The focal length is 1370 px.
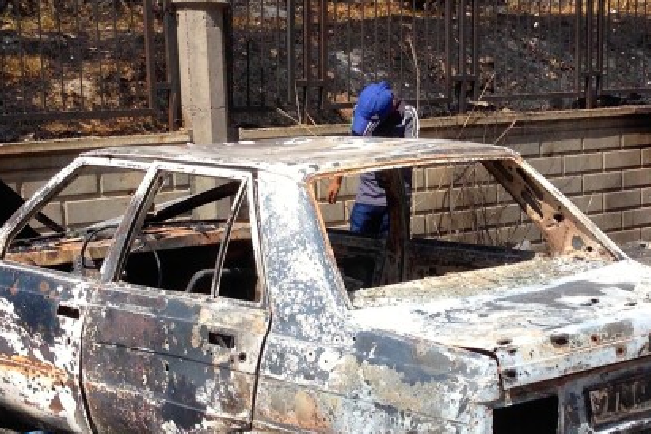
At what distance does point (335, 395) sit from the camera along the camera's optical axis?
470 cm

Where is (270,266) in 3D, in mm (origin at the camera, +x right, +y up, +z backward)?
(-201, -183, -5048)

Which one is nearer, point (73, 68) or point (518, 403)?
point (518, 403)

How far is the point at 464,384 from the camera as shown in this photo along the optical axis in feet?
14.4

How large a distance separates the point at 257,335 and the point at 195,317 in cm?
35

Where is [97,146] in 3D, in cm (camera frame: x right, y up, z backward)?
(-141, 43, -868)

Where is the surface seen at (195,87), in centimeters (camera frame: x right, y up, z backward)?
(-89, 89, -963)

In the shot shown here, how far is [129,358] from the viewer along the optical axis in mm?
5452

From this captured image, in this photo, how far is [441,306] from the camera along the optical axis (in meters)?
5.00

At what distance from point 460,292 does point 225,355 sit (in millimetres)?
921

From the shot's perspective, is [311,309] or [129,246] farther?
[129,246]

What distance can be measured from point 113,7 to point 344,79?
2.42 meters

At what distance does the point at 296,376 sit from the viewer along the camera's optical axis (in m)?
4.82

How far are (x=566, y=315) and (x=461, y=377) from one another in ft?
2.07

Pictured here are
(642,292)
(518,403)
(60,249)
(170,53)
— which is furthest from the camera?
(170,53)

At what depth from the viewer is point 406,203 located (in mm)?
6246

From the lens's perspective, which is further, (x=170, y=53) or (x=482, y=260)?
(x=170, y=53)

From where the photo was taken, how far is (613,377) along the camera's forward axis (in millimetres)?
4712

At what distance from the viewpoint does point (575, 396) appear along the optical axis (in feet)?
15.1

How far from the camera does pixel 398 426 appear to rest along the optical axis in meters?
4.53

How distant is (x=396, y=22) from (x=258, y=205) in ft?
25.6

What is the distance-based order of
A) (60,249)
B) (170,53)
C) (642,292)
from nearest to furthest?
(642,292)
(60,249)
(170,53)

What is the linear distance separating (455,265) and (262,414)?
1.51m
